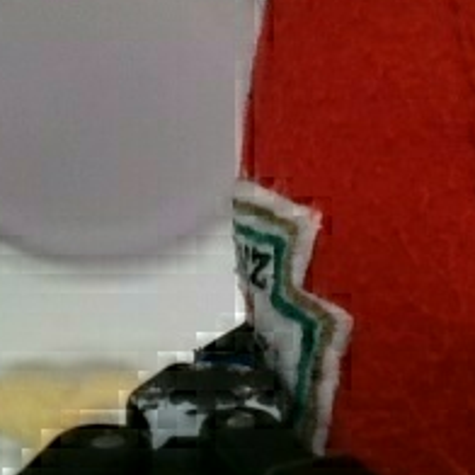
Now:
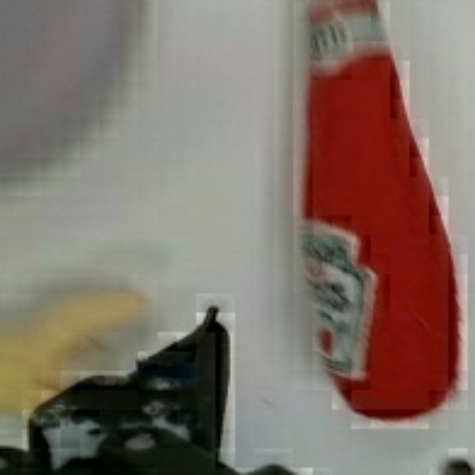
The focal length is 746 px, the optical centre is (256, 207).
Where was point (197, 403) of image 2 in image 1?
on the gripper
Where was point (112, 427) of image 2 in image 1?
on the gripper
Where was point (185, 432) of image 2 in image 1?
on the gripper
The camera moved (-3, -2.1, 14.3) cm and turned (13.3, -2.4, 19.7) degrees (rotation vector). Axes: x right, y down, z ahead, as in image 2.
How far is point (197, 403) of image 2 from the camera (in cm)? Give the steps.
Match in image 1: it moves with the camera, so can't triangulate
Estimated depth ≈ 11.6 cm
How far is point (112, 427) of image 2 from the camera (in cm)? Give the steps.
Match in image 1: it moves with the camera, so can't triangulate
Estimated depth ≈ 10.6 cm
